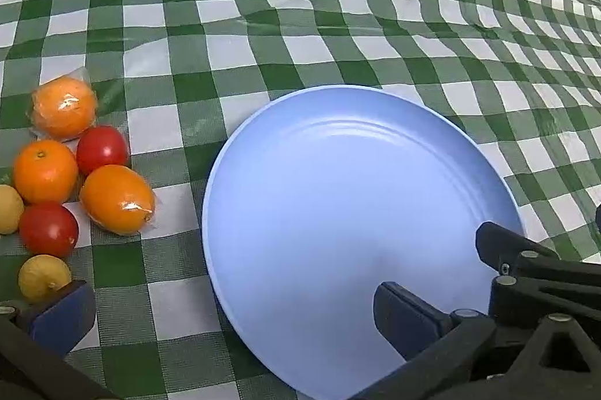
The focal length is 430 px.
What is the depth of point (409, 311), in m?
0.111
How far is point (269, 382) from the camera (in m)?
0.193
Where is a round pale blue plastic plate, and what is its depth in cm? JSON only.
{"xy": [340, 190], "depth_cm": 25.3}
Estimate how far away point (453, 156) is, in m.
0.264
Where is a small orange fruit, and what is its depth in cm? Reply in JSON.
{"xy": [115, 195], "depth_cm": 21.4}
